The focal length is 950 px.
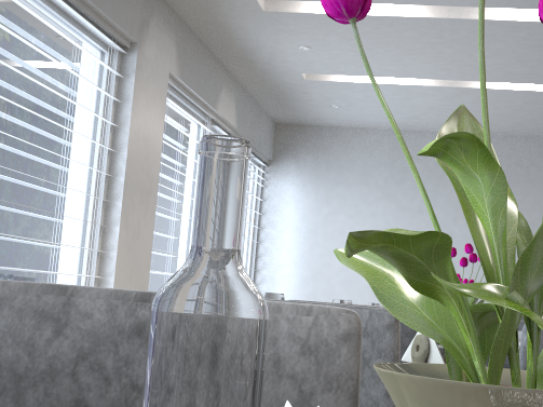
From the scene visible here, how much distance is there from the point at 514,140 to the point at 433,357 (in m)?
7.53

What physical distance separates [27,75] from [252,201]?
546 cm

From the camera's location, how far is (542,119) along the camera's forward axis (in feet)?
27.2

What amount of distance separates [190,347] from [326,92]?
302 inches

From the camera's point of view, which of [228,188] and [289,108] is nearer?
[228,188]

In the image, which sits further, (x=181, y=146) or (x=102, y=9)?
(x=181, y=146)

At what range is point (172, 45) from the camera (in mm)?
6043

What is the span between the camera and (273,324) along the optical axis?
883 millimetres

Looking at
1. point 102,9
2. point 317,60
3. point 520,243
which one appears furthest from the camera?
point 317,60

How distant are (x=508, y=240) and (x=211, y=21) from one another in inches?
238

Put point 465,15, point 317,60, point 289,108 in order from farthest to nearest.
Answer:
point 289,108, point 317,60, point 465,15

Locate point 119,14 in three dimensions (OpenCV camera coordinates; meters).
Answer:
(-0.80, -1.00, 5.09)

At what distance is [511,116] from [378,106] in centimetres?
117

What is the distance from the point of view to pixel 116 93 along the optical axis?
5.38 m

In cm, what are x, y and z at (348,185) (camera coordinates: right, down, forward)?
(76, -18, 944)

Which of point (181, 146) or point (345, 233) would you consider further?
point (345, 233)

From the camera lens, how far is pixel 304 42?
651 cm

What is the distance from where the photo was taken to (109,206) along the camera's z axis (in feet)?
17.5

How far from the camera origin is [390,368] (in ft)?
1.00

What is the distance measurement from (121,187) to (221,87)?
7.27 ft

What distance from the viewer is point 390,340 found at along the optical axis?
4.81 ft

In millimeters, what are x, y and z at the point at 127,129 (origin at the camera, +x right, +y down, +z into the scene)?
(-800, -417, 5374)

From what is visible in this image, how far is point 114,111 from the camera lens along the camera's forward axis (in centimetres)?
538
